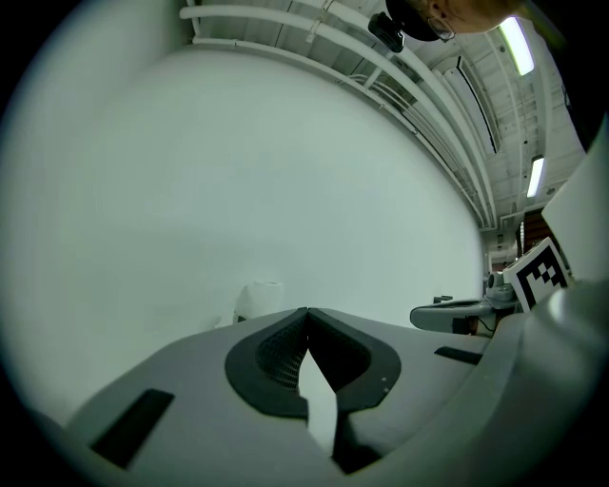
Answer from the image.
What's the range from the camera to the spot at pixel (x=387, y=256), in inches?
23.2 inches.
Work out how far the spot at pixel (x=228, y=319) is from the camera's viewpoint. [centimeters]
32.0 centimeters.
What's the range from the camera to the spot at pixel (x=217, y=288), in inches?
12.7 inches.
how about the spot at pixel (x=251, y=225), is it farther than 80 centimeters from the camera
No.
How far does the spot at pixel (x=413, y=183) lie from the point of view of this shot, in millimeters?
836 millimeters.
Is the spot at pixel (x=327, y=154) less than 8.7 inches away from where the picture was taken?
No.
